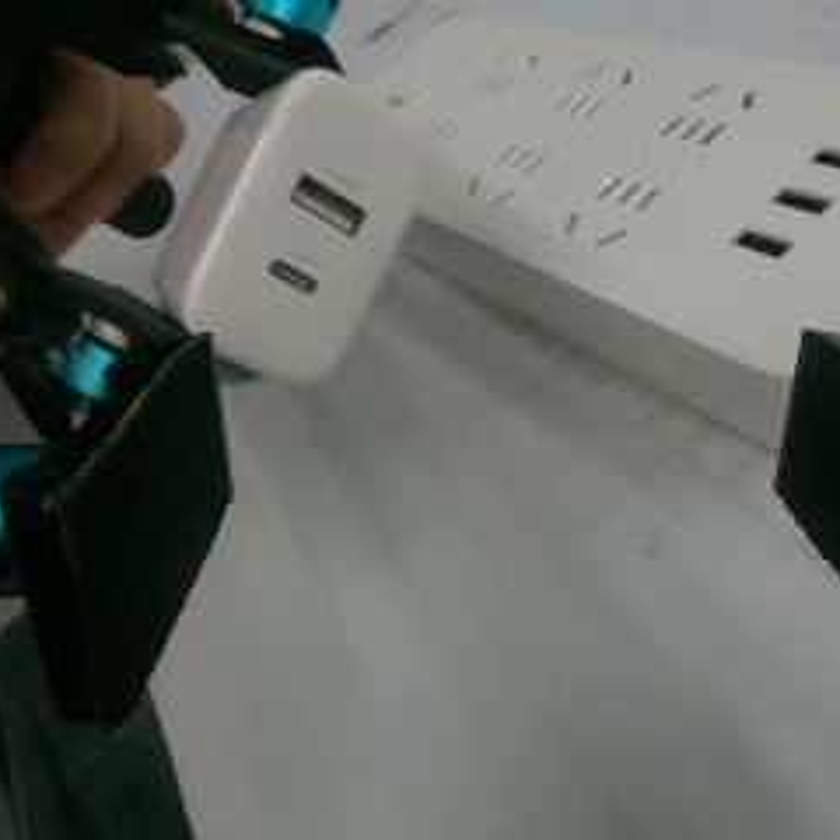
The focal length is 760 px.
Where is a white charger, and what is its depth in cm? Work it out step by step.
Position in the image: (302, 201)
Opposite edges: (224, 358), (358, 88)
Size in pixels = √((358 - 224)² + (358 - 88)²) = 301 px
True size ≈ 4.9 cm
Distance = focal length × true size / size in pixels = 760 × 4.9 / 301 = 12.4 cm
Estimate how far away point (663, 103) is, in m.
0.209
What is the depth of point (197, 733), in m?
0.190
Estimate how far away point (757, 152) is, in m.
0.181
